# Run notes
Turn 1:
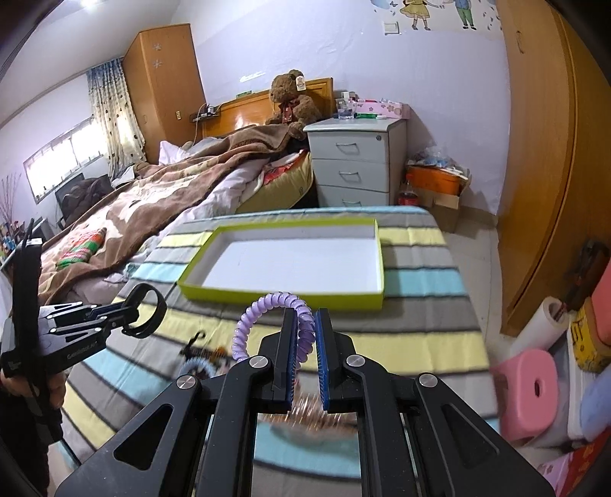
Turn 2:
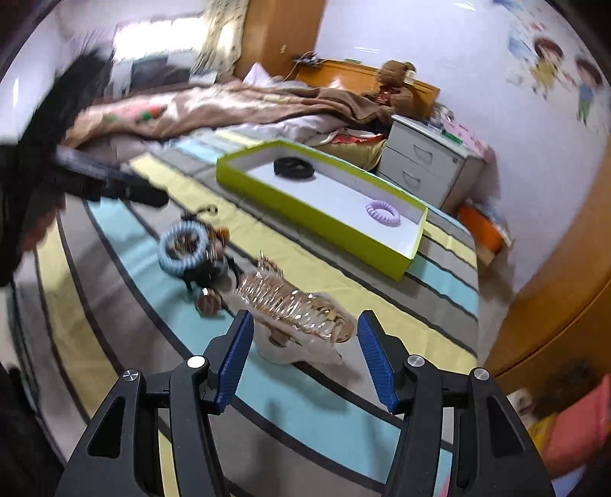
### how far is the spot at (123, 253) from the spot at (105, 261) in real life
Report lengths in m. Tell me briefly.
Best guess: 0.023 metres.

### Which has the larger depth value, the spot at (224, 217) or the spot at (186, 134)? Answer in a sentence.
The spot at (186, 134) is farther.

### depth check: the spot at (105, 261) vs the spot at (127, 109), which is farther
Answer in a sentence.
That's the spot at (127, 109).

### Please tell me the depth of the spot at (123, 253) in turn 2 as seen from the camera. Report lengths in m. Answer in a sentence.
The camera is 0.188 metres from the spot at (123, 253) in turn 2.

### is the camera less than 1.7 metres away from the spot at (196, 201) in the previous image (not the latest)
yep

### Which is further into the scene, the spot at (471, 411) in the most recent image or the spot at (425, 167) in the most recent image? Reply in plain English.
Looks like the spot at (425, 167) in the most recent image.

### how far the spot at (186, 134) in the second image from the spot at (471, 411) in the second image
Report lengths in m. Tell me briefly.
Around 0.789 metres.

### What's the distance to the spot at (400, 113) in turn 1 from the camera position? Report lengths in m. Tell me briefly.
Somewhere near 0.957 metres.

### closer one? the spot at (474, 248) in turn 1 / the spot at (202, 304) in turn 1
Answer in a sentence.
The spot at (202, 304) in turn 1 sits closer.

